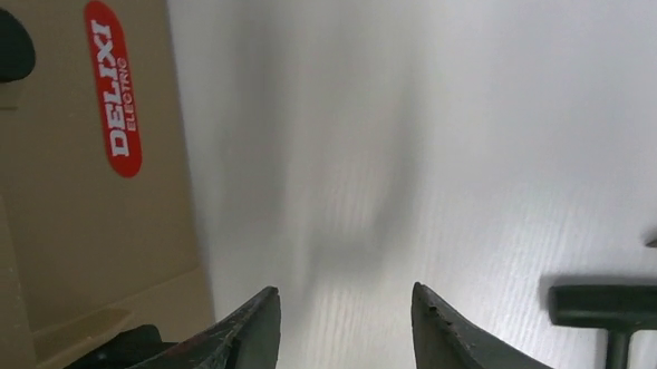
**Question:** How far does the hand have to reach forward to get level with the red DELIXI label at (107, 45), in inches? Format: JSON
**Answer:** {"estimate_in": 4.4}

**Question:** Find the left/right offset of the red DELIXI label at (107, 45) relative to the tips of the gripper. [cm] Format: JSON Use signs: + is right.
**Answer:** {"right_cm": -10.9}

